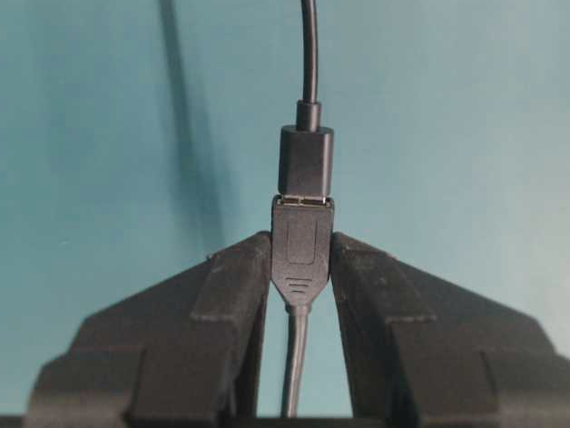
Please report the distance between the lens and the USB at x=305, y=160.
6.1 in
How far is the USB at x=305, y=160 located from point x=93, y=299?
3.3 in
What's the 3D distance point x=204, y=185 to point x=8, y=296?
2.8 in
How far does the camera sit from point x=31, y=261?
7.0 in
Say the depth of point x=93, y=299.
7.3 in
From the camera's point of view, is point x=89, y=242 more than 10 in away? Answer yes or no.
no
How far off is point x=100, y=83 from whoever took this picture?
6.7 in
how far away is point x=8, y=296 from the camera in this shot
7.0 in
